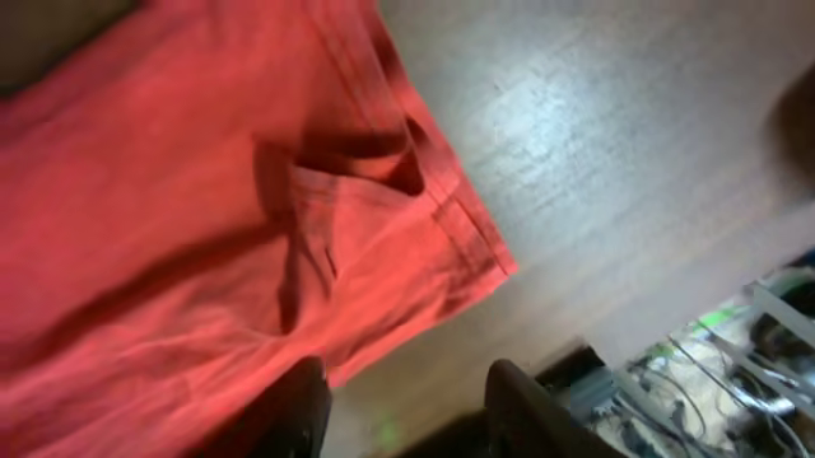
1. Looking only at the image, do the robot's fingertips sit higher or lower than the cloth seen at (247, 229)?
lower
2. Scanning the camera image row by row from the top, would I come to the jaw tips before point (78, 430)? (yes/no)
yes
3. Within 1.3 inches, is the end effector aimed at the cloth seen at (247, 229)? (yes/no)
no
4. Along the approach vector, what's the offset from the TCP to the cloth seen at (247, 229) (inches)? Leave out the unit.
3.9
